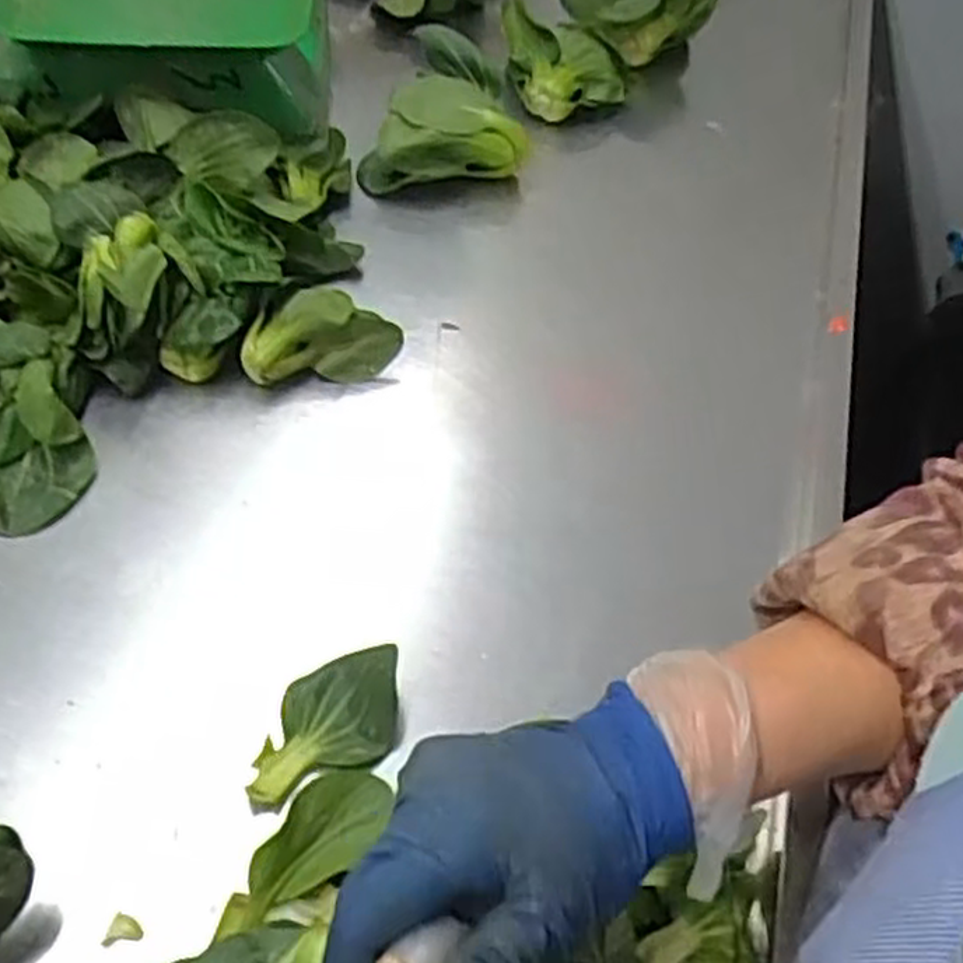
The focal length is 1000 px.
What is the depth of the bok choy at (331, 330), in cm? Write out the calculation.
Opposite edges: (242, 339), (403, 334)
Real span ≈ 10.2 cm
Span in pixels = √((403 − 242)² + (339 − 334)²) = 161 px
Depth = focal length × real span / span in pixels = 1000 × 10.2 / 161 = 63.4 cm
